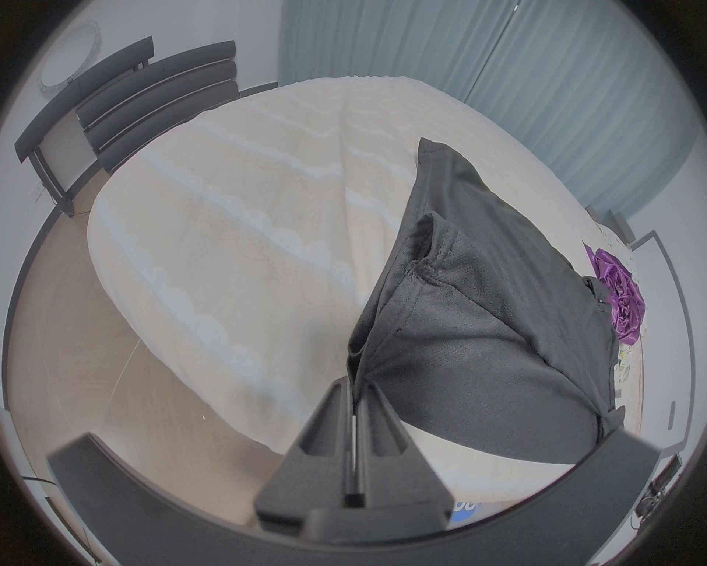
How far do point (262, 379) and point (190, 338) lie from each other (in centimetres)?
5.0

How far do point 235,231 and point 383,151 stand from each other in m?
0.195

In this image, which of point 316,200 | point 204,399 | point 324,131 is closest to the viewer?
point 204,399

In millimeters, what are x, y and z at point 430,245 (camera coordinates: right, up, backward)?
(55, 26, -128)

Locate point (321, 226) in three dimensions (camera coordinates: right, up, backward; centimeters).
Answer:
(-2.3, 4.1, -13.5)

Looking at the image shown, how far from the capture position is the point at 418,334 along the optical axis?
0.368 feet

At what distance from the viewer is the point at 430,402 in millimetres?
107

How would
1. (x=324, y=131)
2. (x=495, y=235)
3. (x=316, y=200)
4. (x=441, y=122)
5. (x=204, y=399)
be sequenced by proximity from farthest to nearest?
(x=441, y=122), (x=324, y=131), (x=495, y=235), (x=316, y=200), (x=204, y=399)

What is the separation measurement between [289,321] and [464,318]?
11.4 centimetres

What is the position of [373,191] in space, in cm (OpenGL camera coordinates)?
(1.9, 8.5, -16.6)

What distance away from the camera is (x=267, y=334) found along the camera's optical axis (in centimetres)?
9.9

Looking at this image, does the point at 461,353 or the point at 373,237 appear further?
the point at 373,237

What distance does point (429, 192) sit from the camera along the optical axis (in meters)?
0.171

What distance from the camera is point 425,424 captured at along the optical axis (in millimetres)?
105

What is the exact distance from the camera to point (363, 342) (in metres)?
0.105

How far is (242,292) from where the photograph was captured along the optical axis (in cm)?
10.4

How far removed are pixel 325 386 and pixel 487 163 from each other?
45.2 cm

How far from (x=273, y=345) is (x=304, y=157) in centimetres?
17.7

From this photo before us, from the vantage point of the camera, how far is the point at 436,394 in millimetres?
107

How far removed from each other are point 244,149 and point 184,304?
16.6 cm

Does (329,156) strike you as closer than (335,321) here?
No

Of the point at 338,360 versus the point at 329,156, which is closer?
the point at 338,360

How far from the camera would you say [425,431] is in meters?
0.104
